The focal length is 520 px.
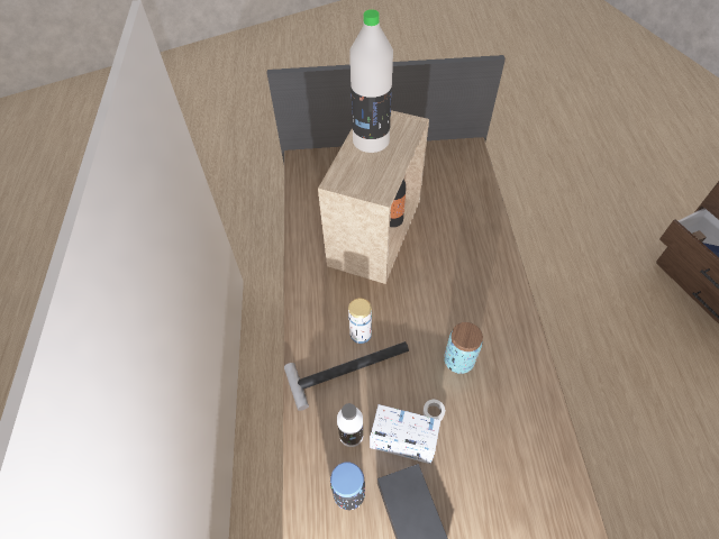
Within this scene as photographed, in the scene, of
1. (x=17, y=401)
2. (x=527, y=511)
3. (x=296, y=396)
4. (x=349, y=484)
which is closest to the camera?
(x=17, y=401)

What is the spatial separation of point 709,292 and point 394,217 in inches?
58.98

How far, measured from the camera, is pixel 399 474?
1064mm

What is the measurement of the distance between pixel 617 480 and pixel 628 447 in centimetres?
13.1

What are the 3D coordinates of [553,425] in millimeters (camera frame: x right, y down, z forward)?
(430, 345, 1163)

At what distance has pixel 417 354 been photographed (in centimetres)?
126.5

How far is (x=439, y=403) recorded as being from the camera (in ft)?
3.857

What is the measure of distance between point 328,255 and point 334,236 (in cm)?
9.3

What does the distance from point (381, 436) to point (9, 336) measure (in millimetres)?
1855

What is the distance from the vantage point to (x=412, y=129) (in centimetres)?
126.9

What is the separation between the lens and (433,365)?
4.095ft

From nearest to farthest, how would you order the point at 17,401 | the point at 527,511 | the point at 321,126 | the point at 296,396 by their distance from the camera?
1. the point at 17,401
2. the point at 527,511
3. the point at 296,396
4. the point at 321,126

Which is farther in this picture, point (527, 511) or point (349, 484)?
point (527, 511)

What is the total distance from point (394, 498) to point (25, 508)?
2.077 ft

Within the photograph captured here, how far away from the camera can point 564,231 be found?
242.7 centimetres

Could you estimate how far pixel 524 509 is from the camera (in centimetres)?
106.7

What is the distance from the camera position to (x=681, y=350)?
208.0cm

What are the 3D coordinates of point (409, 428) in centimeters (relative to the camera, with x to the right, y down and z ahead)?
(10.2, 32.6, 107.3)

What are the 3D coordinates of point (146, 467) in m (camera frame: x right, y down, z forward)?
(-0.447, 0.416, 1.100)

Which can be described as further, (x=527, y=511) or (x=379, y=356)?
(x=379, y=356)

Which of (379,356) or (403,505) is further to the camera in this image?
(379,356)

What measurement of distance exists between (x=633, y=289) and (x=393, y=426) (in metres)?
1.624

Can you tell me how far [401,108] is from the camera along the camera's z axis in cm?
157.4
